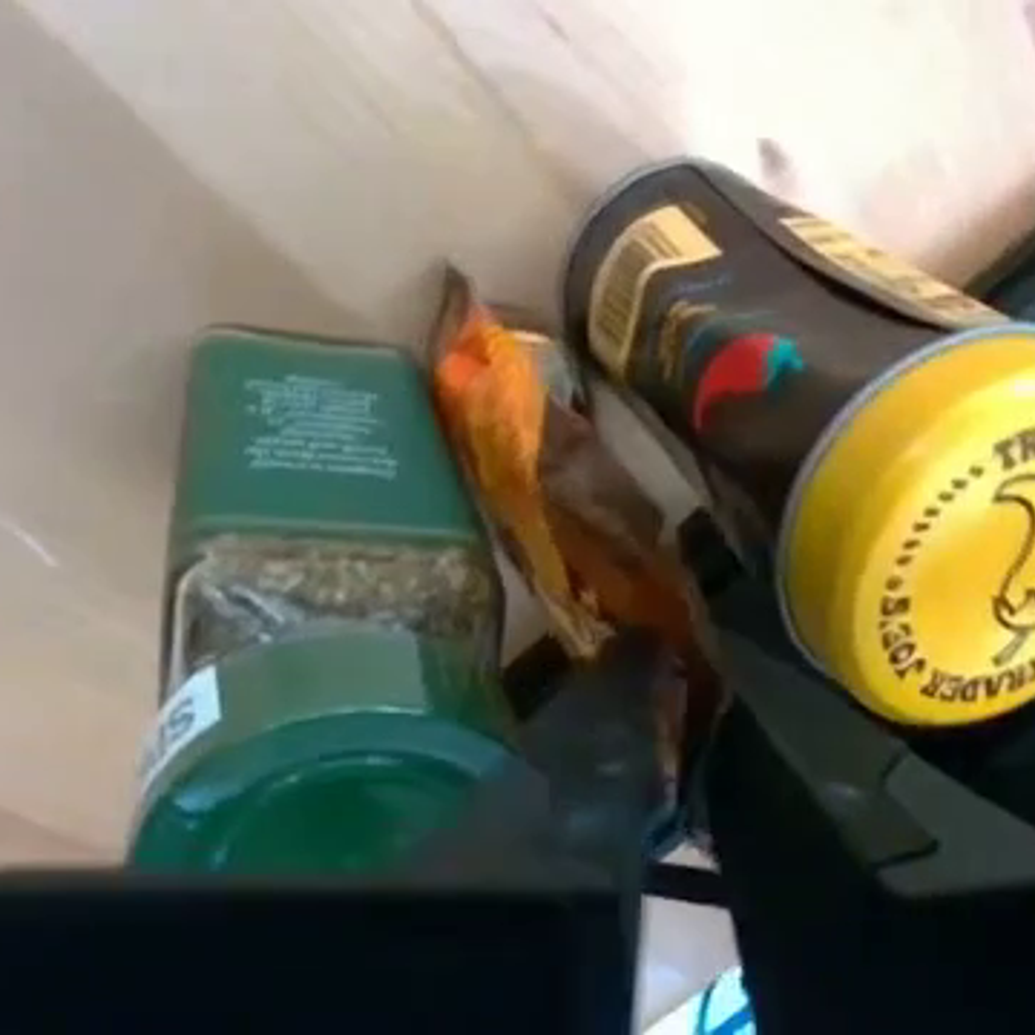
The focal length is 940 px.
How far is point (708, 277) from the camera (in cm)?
14.9
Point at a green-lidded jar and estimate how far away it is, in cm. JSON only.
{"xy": [329, 737], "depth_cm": 10.2}
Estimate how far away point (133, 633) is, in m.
0.20
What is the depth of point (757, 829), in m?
0.09
